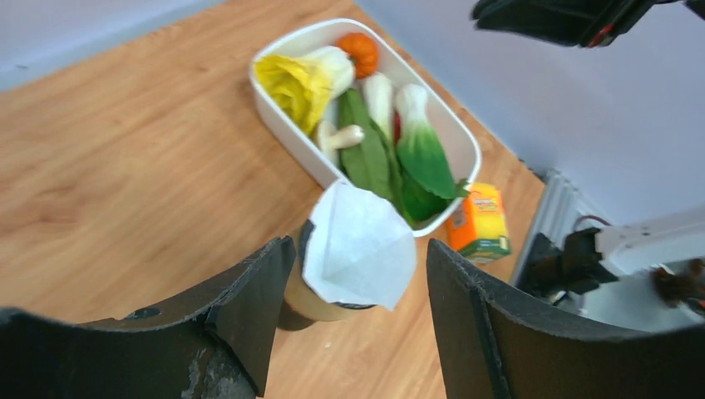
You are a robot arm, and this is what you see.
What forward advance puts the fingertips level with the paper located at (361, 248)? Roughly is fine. Around 0.08 m.
